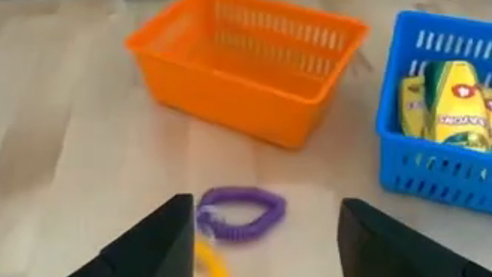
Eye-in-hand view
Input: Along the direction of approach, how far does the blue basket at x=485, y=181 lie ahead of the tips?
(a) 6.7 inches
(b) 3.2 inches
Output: (a)
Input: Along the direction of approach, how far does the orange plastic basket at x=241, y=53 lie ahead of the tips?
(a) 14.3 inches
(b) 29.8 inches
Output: (a)
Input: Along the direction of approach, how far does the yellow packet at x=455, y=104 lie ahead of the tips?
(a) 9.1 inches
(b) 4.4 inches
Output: (a)
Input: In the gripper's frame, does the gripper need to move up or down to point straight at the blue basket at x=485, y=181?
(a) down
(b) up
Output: (a)
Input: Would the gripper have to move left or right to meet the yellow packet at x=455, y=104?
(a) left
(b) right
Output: (b)
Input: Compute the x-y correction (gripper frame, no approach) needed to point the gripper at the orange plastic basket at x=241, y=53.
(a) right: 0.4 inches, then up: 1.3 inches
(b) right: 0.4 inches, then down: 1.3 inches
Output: (b)
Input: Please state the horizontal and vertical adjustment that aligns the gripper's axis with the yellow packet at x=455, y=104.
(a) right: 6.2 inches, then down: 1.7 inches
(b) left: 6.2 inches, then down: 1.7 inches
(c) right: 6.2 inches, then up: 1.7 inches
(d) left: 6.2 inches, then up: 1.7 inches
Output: (a)
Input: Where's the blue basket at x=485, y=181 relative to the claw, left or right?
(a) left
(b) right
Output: (b)
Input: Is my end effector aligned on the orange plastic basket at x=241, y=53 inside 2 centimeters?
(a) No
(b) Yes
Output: (a)
